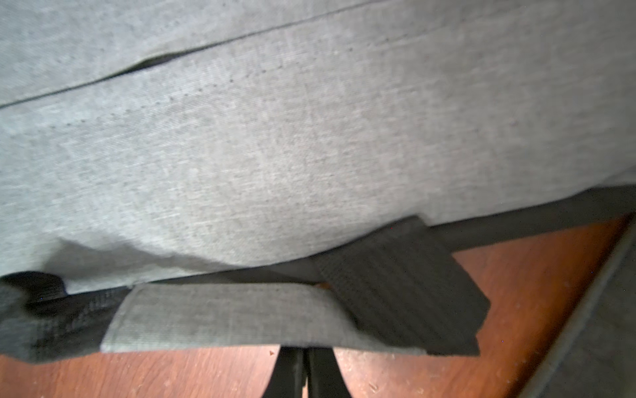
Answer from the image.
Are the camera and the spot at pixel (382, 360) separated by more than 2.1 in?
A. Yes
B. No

A

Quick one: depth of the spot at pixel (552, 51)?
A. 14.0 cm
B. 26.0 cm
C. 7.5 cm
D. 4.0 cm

C

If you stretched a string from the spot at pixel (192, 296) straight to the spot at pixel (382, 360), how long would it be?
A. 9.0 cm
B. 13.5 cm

A

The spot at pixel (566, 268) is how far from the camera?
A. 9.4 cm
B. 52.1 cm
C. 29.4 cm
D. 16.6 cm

A

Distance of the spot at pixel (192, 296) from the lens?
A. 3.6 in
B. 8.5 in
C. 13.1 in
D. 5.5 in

A

